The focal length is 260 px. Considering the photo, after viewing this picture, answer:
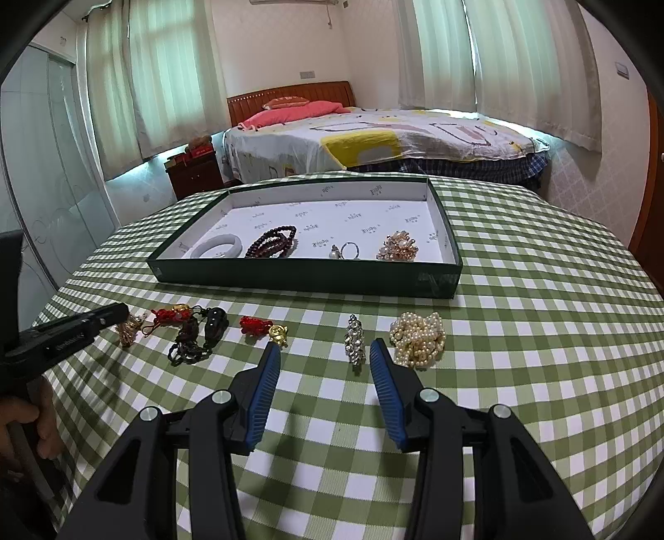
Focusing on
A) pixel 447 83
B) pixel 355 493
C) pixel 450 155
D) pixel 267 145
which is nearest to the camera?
pixel 355 493

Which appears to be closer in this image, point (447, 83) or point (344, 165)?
point (344, 165)

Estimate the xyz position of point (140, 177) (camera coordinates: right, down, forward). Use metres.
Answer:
(-1.803, -1.062, 1.863)

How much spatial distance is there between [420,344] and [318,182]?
29.8 centimetres

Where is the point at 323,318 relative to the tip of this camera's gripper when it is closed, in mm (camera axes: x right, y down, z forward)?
(-1, -11, 68)

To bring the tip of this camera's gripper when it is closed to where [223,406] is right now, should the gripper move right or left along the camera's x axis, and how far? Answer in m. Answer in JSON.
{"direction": "left", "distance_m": 0.031}

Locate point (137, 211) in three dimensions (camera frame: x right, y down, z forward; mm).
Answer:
(-1909, -766, 2022)

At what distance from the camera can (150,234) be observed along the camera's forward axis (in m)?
0.430

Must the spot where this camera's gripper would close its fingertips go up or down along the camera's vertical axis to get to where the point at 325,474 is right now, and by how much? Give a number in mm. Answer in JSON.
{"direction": "down", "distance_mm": 63}

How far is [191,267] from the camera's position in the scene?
23.7cm

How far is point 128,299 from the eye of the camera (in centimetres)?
25.9

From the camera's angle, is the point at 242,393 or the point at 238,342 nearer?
the point at 242,393

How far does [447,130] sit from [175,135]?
2.259m

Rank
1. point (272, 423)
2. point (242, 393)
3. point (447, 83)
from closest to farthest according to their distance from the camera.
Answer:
point (242, 393) → point (272, 423) → point (447, 83)

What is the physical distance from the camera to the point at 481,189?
346mm

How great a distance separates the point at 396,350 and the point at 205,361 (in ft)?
0.463

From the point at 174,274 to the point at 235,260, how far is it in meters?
0.100

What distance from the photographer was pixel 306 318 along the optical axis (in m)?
0.199

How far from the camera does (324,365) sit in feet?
0.537

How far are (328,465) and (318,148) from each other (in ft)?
1.944

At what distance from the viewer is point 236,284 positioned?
0.241 metres

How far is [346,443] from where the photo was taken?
0.121 m

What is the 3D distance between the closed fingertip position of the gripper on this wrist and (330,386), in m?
0.035

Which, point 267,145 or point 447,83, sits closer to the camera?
point 267,145

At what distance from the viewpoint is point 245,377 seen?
0.085 meters

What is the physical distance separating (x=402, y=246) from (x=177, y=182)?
2224mm

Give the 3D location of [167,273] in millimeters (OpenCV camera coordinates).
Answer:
(-181, -15, 256)
